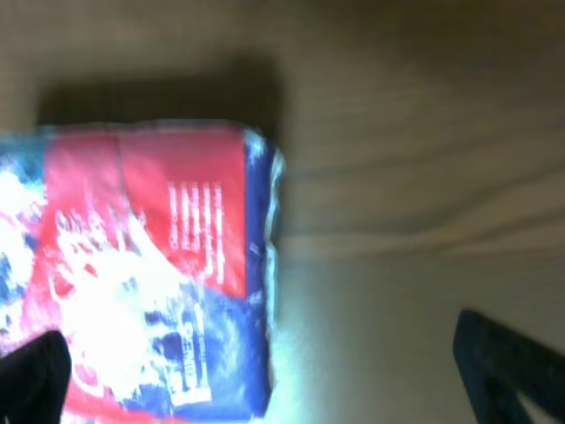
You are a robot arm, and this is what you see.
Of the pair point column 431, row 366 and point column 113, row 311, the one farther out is point column 431, row 366.
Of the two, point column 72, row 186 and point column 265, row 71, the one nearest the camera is point column 72, row 186.
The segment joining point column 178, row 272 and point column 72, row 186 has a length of 53 millimetres.
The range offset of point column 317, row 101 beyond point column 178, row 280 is 27 millimetres.
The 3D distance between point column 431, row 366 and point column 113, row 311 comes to 168 millimetres.
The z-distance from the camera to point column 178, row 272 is 149 millimetres.
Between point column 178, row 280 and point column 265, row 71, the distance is 100 millimetres.
